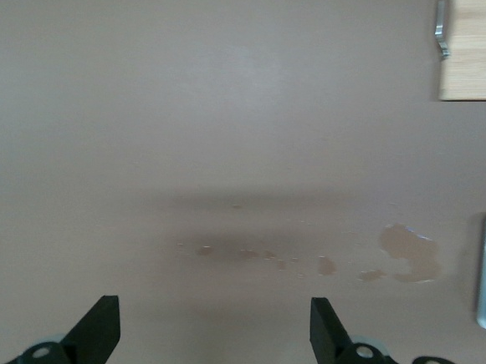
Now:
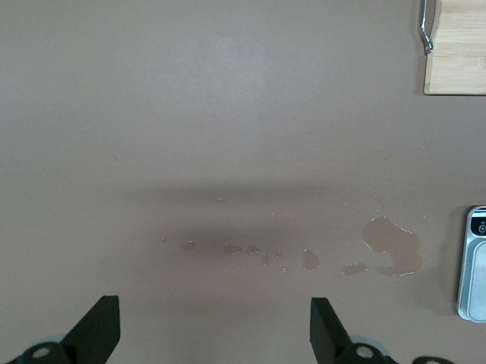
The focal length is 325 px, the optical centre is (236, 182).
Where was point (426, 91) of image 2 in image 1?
[442, 97]
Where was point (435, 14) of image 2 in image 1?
[450, 21]
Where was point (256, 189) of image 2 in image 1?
[272, 196]
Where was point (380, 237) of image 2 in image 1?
[396, 244]
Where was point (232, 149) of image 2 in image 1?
[248, 155]
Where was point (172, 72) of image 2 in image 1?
[190, 81]
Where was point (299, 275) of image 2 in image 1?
[315, 281]
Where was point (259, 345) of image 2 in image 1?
[275, 351]
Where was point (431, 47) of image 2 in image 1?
[446, 53]
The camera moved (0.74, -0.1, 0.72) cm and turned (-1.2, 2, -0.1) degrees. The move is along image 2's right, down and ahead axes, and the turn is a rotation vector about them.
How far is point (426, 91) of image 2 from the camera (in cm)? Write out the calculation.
Match in image 1: (442, 97)
Lens distortion: small
Without the rotation = (442, 97) rotated by (1.2, -2, 0.1) degrees = (428, 92)
Shift in x = 428 - 426 = 2 px, too small to triangulate
Estimated depth ≈ 49.6 cm
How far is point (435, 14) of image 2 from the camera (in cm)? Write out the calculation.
Match in image 1: (450, 21)
Lens distortion: small
Without the rotation = (450, 21) rotated by (1.2, -2, 0.1) degrees = (437, 16)
Shift in x = 437 - 435 = 2 px, too small to triangulate
Estimated depth ≈ 47.3 cm
